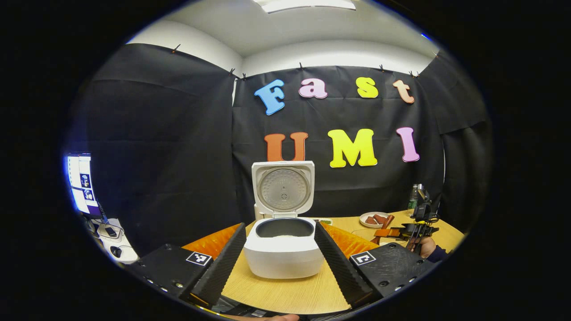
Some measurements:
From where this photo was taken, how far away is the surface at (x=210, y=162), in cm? Approx. 85.3 centimetres
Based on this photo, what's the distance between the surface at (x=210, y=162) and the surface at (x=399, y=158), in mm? Approx. 1284 millimetres
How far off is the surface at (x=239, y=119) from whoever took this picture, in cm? Approx. 104.1 centimetres
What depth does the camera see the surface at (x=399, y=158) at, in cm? Approx. 74.3 centimetres
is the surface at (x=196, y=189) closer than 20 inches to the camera No
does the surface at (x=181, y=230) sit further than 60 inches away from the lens No
